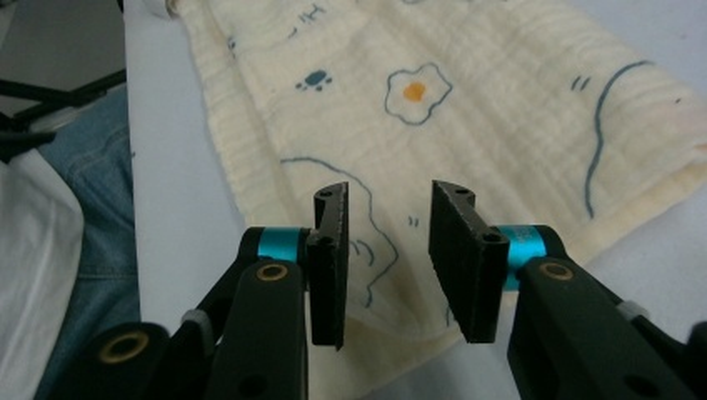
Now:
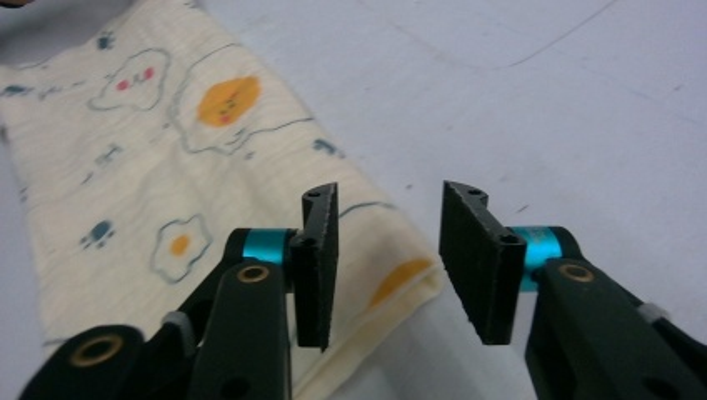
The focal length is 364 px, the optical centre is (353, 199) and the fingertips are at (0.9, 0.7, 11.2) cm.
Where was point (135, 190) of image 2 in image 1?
[346, 46]
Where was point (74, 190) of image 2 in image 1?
[281, 42]
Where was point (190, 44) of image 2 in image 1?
out of view
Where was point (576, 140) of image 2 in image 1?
out of view
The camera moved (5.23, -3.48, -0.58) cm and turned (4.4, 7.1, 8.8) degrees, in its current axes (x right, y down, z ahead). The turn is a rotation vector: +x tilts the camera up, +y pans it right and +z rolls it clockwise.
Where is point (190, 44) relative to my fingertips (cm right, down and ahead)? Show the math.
In image 1: out of view, so can't triangulate
Estimated depth ≈ 24.3 cm
Right of the camera ≈ -10.9 cm
Down from the camera ≈ -10.5 cm
Offset = (right, down, depth) - fingertips = (-10.9, -10.5, 24.3) - (0.9, 0.7, 11.2) = (-11.8, -11.2, 13.1) cm
Would closing now pinch that exact spot? no
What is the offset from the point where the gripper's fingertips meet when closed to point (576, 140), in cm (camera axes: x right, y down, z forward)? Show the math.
In image 1: out of view, so can't triangulate
Estimated depth ≈ 14.4 cm
Right of the camera = (x - centre x) · depth / focal length = (576 - 353) · 14.4 / 364 = 8.8 cm
Down from the camera = (y - centre y) · depth / focal length = (140 - 199) · 14.4 / 364 = -2.3 cm
Offset = (right, down, depth) - fingertips = (8.8, -2.3, 14.4) - (0.9, 0.7, 11.2) = (7.9, -3.0, 3.2) cm
Would closing now pinch that exact spot? no
